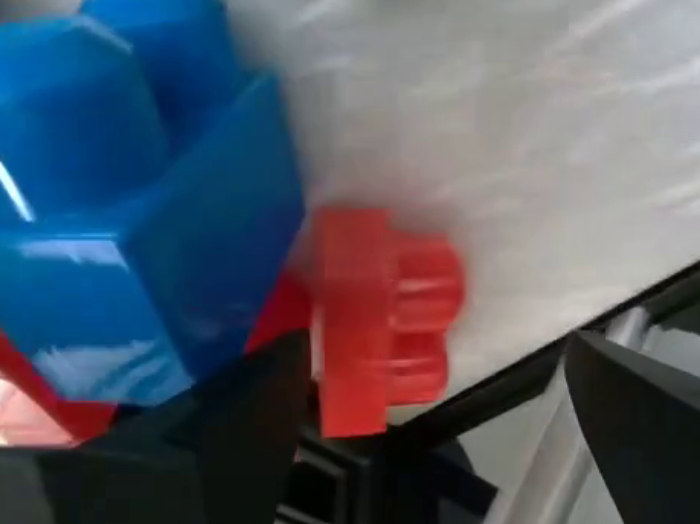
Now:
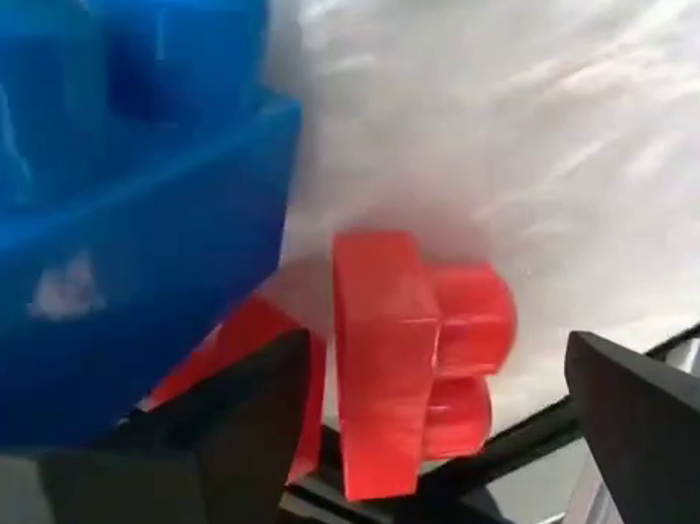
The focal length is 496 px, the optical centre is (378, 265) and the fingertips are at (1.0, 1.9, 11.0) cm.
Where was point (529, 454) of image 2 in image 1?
[491, 410]
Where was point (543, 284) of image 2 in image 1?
[495, 255]
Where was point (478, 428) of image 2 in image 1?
[436, 378]
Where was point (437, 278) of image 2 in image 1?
[402, 248]
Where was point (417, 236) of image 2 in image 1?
[389, 211]
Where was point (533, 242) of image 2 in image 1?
[487, 218]
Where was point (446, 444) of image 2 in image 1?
[406, 392]
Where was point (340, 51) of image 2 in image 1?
[319, 52]
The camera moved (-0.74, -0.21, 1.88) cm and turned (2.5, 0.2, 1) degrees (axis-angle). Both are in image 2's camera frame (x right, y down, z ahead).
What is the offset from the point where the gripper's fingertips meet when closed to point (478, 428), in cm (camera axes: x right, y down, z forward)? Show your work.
Same point in image 1: (436, 378)
Lens distortion: small
Without the rotation = (436, 378) rotated by (-2.5, -0.2, -1) degrees = (437, 400)
Parallax in x = 437 - 478 = -41 px
Pixels from centre = 437 - 378 = 59 px
Depth = (focal length * move right - pixels from centre * move ahead) / parallax = (496 * (-0.74) - 59 * 1.88) / (-41) = (-367.04 - 110.92) / (-41) = -477.96 / (-41) = 11.7 cm
Right of the camera = (x - centre x) * depth / focal length = (478 - 378) * 11.7 / 496 = 2.4 cm
Down from the camera = (y - centre y) * depth / focal length = (428 - 265) * 11.7 / 496 = 3.8 cm
From the fingertips = (right, down, depth) - fingertips = (2.4, 3.8, 11.7) - (1.0, 1.9, 11.0) = (1.4, 1.9, 0.7) cm
Would closing now pinch that exact spot? no
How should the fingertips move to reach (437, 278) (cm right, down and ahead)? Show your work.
Same point in image 1: (402, 248)
Lens distortion: small
Without the rotation = (402, 248) rotated by (-2.5, -0.2, -1) degrees = (400, 269)
Parallax in x = 400 - 437 = -37 px
Pixels from centre = 400 - 378 = 22 px
Depth = (focal length * move right - pixels from centre * move ahead) / parallax = (496 * (-0.74) - 22 * 1.88) / (-37) = (-367.04 - 41.36) / (-37) = -408.4 / (-37) = 11.0 cm
Right of the camera = (x - centre x) * depth / focal length = (437 - 378) * 11.0 / 496 = 1.3 cm
Down from the camera = (y - centre y) * depth / focal length = (278 - 265) * 11.0 / 496 = 0.3 cm
From the fingertips = (right, down, depth) - fingertips = (1.3, 0.3, 11.0) - (1.0, 1.9, 11.0) = (0.3, -1.6, 0.0) cm
Would closing now pinch that exact spot? maybe
